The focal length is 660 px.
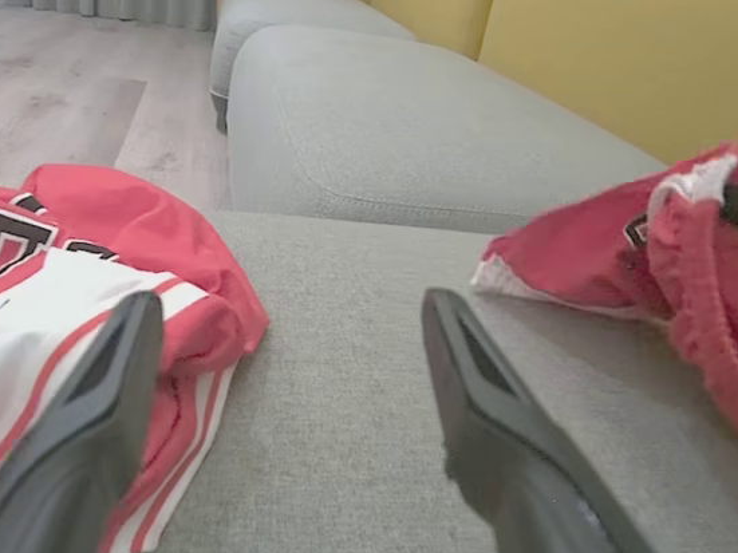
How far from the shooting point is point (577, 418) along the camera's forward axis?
298 mm

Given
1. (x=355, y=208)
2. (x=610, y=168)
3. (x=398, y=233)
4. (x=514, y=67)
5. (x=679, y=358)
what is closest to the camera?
(x=679, y=358)

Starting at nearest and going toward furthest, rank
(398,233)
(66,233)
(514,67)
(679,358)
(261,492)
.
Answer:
(261,492) → (66,233) → (679,358) → (398,233) → (514,67)

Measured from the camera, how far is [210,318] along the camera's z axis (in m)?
0.22

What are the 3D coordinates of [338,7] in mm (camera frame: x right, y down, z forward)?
(-102, -880, 2114)

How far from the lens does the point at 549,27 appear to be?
1.39 m

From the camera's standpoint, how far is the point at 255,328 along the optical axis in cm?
28.2

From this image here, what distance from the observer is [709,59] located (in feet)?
3.12

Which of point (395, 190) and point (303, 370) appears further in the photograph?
point (395, 190)

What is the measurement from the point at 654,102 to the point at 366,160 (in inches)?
22.93

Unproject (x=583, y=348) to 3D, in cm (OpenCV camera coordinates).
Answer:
(11.0, 3.7, 35.3)

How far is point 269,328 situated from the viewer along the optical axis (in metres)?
0.31

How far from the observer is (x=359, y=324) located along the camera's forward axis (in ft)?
1.09

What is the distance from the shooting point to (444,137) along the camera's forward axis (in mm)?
778

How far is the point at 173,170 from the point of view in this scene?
1.52 m

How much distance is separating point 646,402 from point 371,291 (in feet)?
0.47

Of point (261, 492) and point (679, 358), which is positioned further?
point (679, 358)

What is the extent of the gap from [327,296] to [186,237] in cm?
9.0

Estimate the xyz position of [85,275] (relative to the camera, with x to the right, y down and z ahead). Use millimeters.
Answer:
(-98, 0, 215)

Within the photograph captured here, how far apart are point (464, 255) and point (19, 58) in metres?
2.38

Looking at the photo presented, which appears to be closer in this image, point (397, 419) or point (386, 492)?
point (386, 492)

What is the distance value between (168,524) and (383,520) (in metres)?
0.07

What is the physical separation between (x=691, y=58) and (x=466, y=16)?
0.86 m
